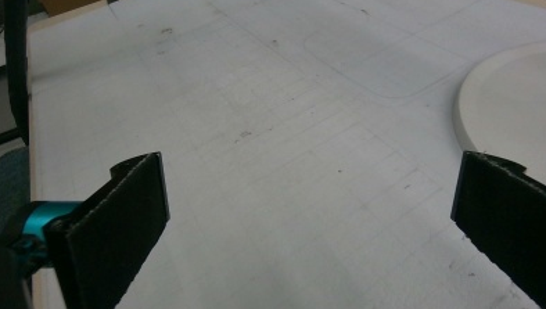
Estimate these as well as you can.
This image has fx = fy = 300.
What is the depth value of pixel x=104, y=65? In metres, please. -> 0.355
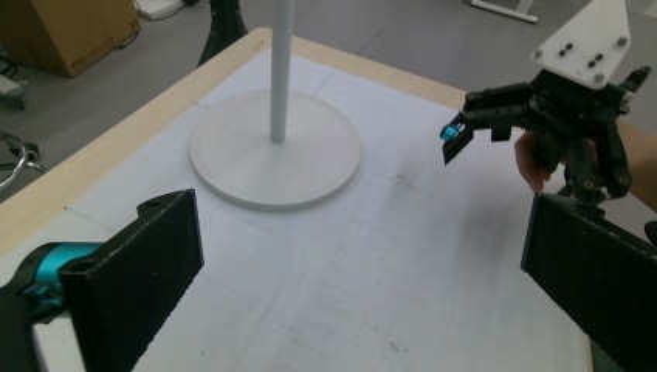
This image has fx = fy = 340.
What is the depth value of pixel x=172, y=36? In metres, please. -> 1.780
